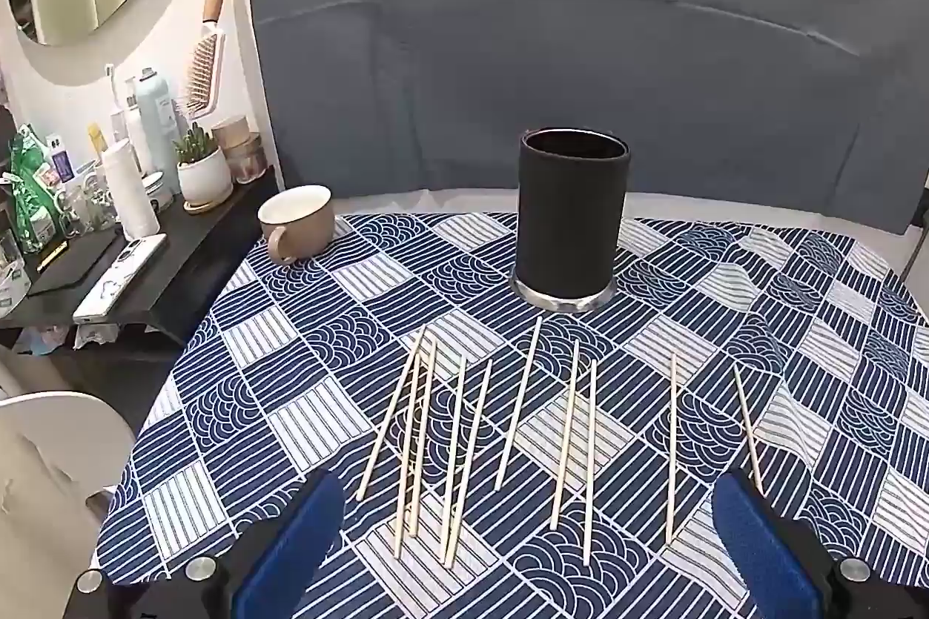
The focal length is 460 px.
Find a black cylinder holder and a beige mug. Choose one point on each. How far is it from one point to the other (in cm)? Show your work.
Black cylinder holder: pixel (571, 222), depth ≈ 41.0 cm
Beige mug: pixel (298, 222), depth ≈ 48.2 cm
Gap across the image ≈ 31.4 cm
Depth gap = 48.2 - 41.0 = 7.2 cm
Total distance = sqrt(gap across the image^2 + depth gap^2) = sqrt(31.4^2 + 7.2^2) = 32.2 cm
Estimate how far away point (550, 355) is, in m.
0.426
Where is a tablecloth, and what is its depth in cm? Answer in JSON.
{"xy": [786, 381], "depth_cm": 40.6}
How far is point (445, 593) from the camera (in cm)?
26.6
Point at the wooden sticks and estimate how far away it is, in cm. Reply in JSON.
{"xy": [560, 473], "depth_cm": 33.1}
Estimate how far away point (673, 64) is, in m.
0.518
